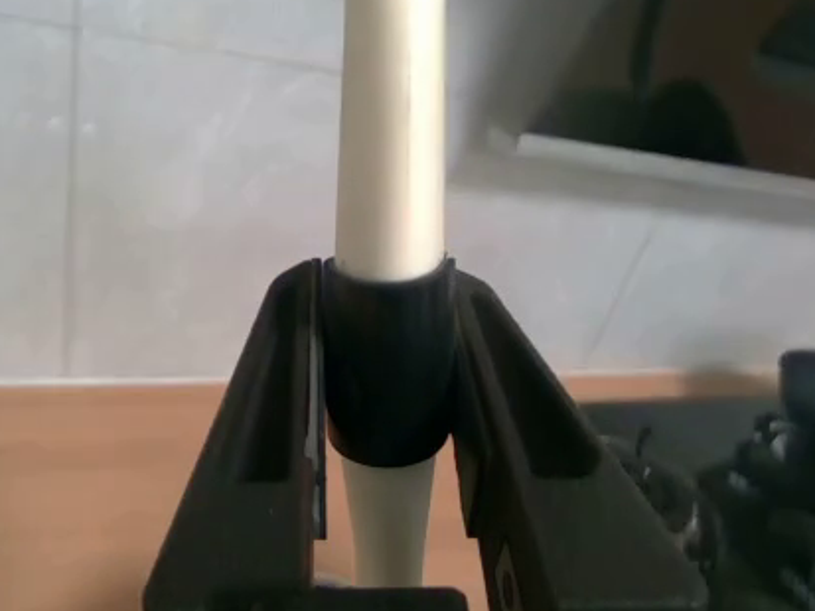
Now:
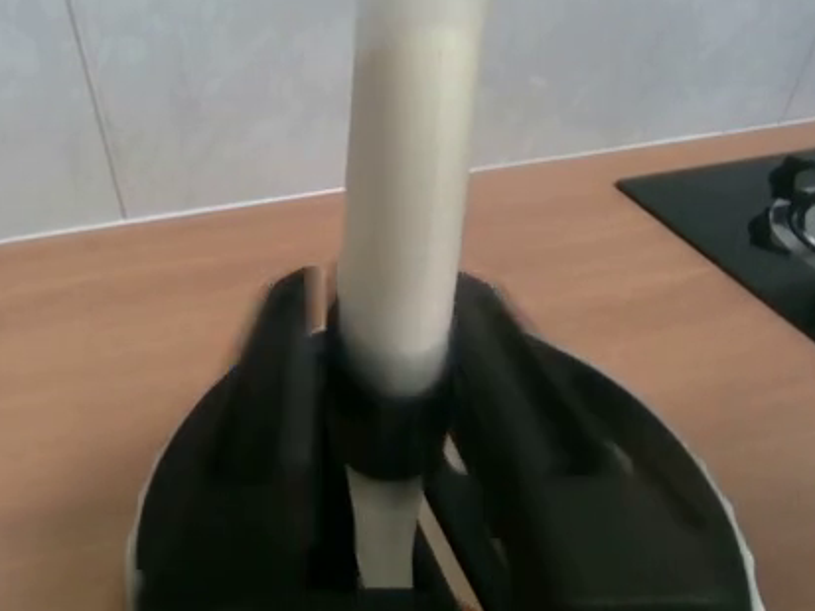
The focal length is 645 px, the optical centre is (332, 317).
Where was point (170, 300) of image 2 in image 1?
[102, 469]
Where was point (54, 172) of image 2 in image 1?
[14, 333]
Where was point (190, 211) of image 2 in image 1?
[121, 378]
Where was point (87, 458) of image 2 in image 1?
out of view
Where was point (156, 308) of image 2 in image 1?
[90, 475]
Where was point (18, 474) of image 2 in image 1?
out of view
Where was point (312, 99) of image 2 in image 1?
[242, 312]
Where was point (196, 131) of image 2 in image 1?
[144, 320]
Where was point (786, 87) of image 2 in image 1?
[584, 351]
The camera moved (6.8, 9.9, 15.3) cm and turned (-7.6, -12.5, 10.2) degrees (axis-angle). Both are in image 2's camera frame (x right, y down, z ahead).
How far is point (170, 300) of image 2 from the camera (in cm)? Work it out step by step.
In image 1: (102, 469)
Lens distortion: small
Without the rotation = (102, 469) rotated by (7.6, 12.5, -10.2) degrees = (275, 400)
Shift in x = 275 − 170 = 105 px
Pixels from centre = 275 − 332 = -57 px
Depth = (focal length × move right − pixels from centre × move ahead) ÷ shift = (645 × 6.8 − (-57) × 15.3) ÷ 105 = (4386 − (-872.1)) ÷ 105 = 5258.1 ÷ 105 = 50.1 cm
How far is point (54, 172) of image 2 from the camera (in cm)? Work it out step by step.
In image 1: (14, 333)
Lens distortion: small
Without the rotation = (14, 333) rotated by (7.6, 12.5, -10.2) degrees = (173, 289)
Shift in x = 173 − 54 = 119 px
Pixels from centre = 173 − 332 = -159 px
Depth = (focal length × move right − pixels from centre × move ahead) ÷ shift = (645 × 6.8 − (-159) × 15.3) ÷ 119 = (4386 − (-2432.7)) ÷ 119 = 6818.7 ÷ 119 = 57.3 cm
